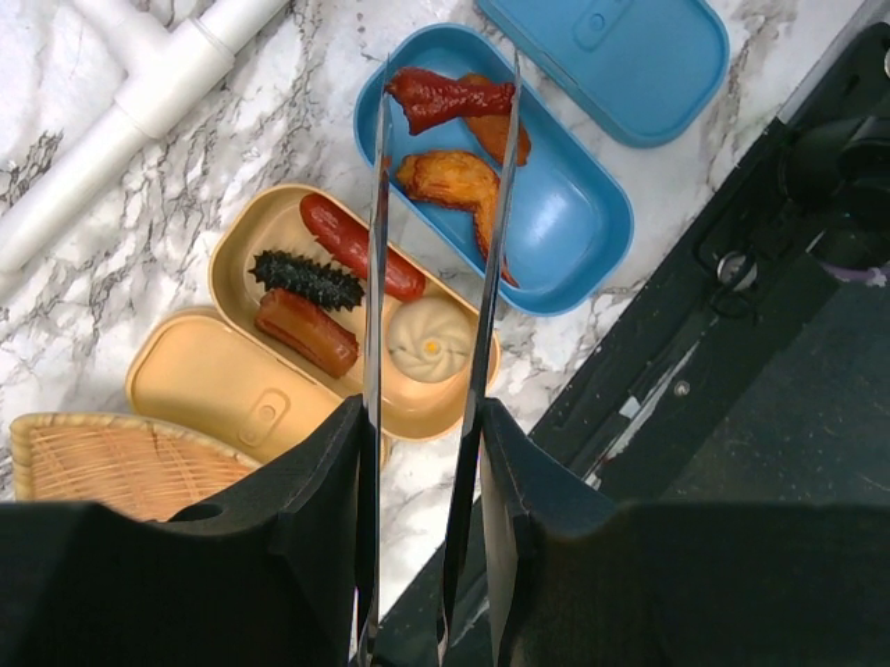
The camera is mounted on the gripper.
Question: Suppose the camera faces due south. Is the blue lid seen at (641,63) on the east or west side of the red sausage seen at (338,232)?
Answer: west

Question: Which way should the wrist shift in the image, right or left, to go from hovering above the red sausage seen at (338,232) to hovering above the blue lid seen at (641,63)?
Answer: right

